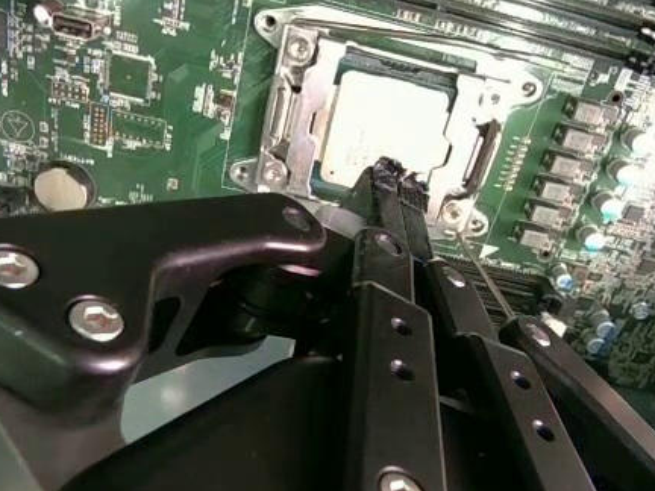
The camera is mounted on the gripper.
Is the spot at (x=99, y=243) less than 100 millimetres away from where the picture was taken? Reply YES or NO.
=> YES
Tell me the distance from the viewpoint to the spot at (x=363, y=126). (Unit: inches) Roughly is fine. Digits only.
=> 8
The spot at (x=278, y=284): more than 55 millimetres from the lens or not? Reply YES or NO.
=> YES
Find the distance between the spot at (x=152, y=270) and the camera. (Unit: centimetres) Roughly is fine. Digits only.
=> 9
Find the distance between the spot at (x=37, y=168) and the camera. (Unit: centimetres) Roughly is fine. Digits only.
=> 23
